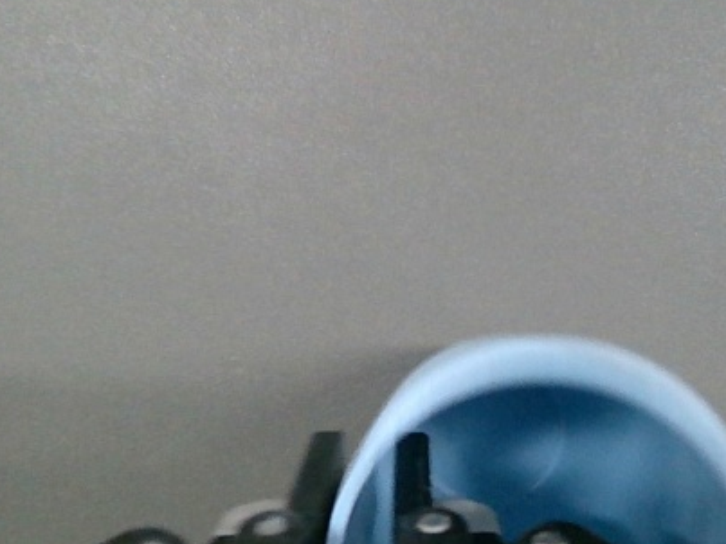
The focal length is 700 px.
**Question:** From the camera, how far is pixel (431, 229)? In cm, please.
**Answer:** approximately 22.4cm

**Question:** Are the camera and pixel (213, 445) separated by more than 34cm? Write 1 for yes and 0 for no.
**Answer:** 0

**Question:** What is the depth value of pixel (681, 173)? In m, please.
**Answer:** approximately 0.216m

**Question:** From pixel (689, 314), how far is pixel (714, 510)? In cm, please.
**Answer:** approximately 7.5cm

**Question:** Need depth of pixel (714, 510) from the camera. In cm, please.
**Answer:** approximately 15.9cm

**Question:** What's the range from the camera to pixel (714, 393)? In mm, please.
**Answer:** approximately 216mm

